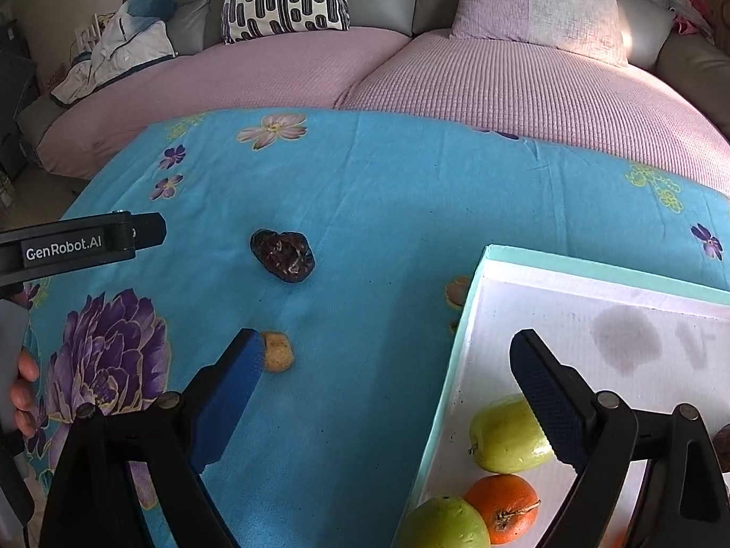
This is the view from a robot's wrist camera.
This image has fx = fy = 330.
Looking at a transparency of this image from its reverse side, is the yellow-green fruit at [509, 442] to the left or right?
=> Left.
In a depth visualization where nearer surfaces are drawn brighter, which would appear brighter, the dark wrinkled fruit at [285, 255] or the yellow-green fruit at [509, 442]?
=> The yellow-green fruit.
If y counts upward from the bottom of the image, does max(y of the yellow-green fruit at [509, 442], y of the dark wrinkled fruit at [285, 255]) equal the y of the yellow-green fruit at [509, 442]?
=> No.
